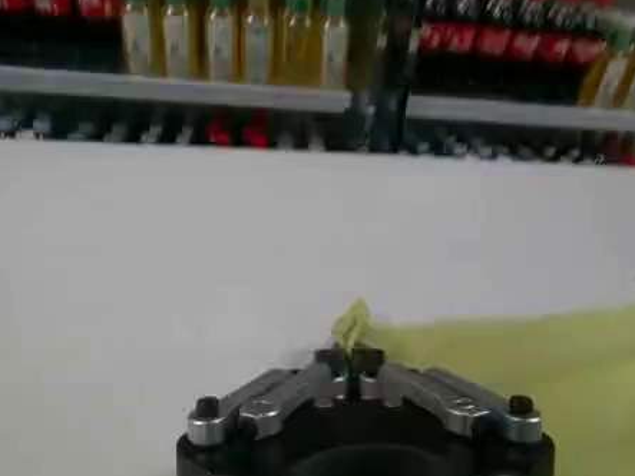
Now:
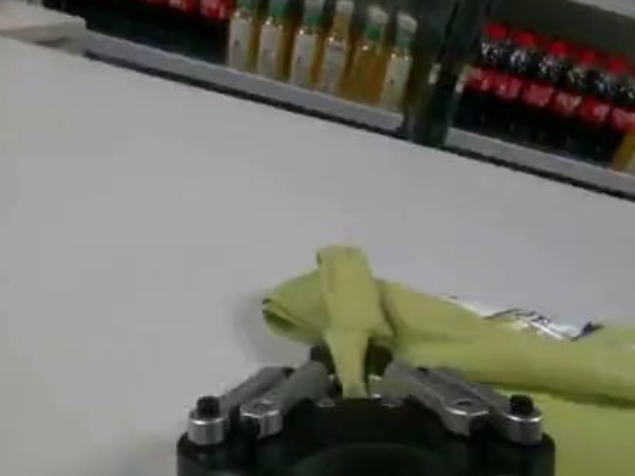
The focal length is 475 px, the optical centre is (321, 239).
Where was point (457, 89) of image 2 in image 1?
[411, 52]
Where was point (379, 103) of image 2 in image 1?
[321, 85]
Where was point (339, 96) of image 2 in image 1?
[273, 85]
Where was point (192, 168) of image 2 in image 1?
[132, 339]
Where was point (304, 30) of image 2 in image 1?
[215, 14]
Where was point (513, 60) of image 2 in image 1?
[462, 8]
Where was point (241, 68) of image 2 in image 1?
[147, 73]
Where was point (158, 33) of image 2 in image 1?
[32, 49]
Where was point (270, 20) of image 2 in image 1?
[170, 8]
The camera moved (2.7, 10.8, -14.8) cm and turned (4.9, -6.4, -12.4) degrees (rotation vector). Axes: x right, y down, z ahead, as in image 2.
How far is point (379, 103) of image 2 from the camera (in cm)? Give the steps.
In image 1: (321, 85)
Lens distortion: small
Without the rotation = (321, 85) rotated by (-4.9, 6.4, 12.4) degrees = (402, 136)
Parallax in y = 136 - 103 = 33 px
Pixels from centre = 136 - 239 = -103 px
Depth = (focal length × move down - pixels from centre × move ahead) / parallax = (475 × 10.8 - (-103) × (-14.8)) / 33 = (5130 - 1524.4) / 33 = 3605.6 / 33 = 109.3 cm
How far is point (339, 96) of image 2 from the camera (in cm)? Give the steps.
In image 1: (273, 85)
Lens distortion: small
Without the rotation = (273, 85) rotated by (-4.9, 6.4, 12.4) degrees = (355, 128)
Parallax in y = 128 - 96 = 32 px
Pixels from centre = 128 - 239 = -111 px
Depth = (focal length × move down - pixels from centre × move ahead) / parallax = (475 × 10.8 - (-111) × (-14.8)) / 32 = (5130 - 1642.8) / 32 = 3487.2 / 32 = 109.0 cm
